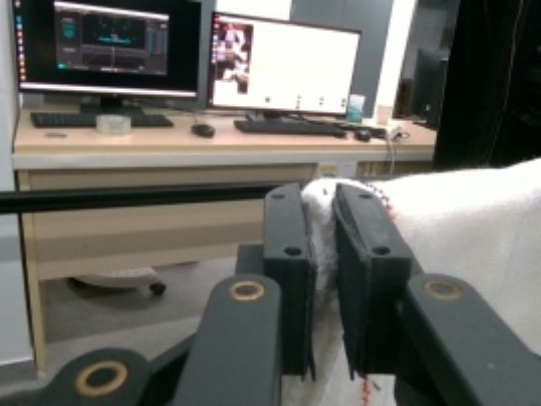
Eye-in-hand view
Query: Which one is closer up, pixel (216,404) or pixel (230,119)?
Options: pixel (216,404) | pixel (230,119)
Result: pixel (216,404)
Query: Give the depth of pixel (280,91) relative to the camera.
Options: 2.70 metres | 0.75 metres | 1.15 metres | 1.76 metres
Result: 1.76 metres
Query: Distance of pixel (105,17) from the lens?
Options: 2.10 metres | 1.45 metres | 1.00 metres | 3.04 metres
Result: 1.45 metres
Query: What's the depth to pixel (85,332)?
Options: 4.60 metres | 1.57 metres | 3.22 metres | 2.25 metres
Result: 1.57 metres
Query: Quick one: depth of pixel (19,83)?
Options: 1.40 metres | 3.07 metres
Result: 1.40 metres
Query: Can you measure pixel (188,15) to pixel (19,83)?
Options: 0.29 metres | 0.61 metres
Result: 0.61 metres
